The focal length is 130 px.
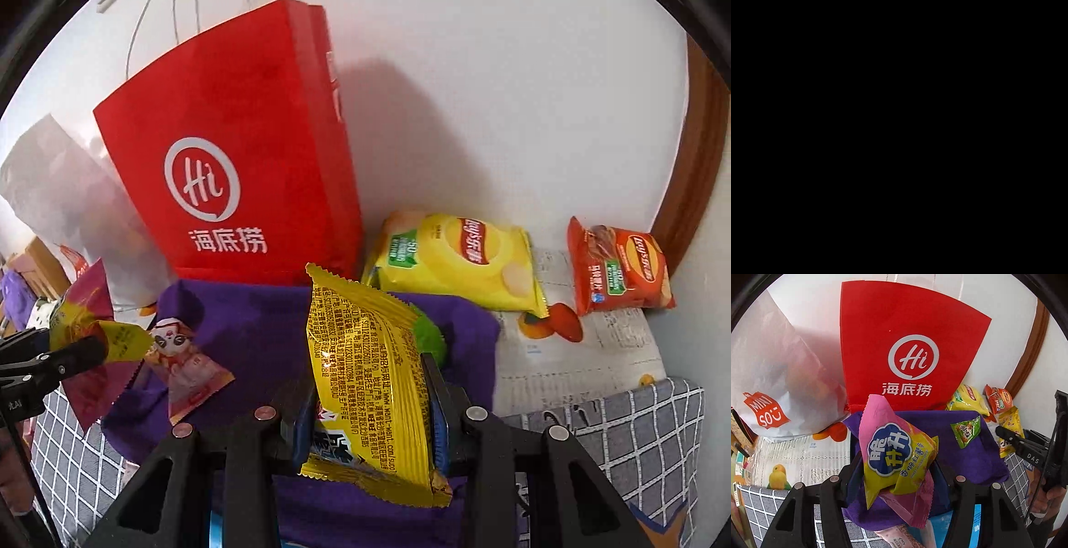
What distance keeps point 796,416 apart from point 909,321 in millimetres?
228

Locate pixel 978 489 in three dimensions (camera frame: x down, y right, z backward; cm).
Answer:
(4.6, 5.4, -6.4)

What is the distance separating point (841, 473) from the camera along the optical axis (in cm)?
7.9

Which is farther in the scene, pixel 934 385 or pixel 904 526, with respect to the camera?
pixel 934 385

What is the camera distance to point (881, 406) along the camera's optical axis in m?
0.097

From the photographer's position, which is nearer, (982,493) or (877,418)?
(982,493)

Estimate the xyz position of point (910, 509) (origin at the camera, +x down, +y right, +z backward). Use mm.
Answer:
(81, 12, -97)

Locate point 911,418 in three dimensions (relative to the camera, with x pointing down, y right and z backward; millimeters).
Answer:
(-5, 31, -284)

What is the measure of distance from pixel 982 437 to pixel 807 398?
1.303 feet

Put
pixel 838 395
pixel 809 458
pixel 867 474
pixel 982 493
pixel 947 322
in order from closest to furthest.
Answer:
pixel 982 493 → pixel 867 474 → pixel 947 322 → pixel 809 458 → pixel 838 395

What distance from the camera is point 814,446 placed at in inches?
8.86

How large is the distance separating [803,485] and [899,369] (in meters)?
0.200

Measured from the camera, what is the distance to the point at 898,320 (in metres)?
0.134

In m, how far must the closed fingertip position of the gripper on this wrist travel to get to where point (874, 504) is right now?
0.118

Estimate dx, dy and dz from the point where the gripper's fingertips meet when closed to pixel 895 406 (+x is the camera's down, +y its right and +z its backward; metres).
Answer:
(-0.062, -0.004, -0.136)

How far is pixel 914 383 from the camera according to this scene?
229 mm

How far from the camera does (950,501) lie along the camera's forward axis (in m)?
0.061

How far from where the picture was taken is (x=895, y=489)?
3.47 inches

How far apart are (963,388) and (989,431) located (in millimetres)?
151

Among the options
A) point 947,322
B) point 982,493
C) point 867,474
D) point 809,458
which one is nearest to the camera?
point 982,493

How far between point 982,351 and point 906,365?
1.048ft

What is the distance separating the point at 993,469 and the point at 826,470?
36.4 cm

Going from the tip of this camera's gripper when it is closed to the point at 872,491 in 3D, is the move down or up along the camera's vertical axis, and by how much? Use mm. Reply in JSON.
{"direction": "down", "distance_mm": 19}

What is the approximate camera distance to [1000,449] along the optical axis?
0.541 feet

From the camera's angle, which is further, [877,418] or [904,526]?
[904,526]

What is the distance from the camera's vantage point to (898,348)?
0.170 meters

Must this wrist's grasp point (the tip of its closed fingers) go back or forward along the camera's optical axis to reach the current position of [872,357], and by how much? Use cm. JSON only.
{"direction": "forward", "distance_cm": 4.5}
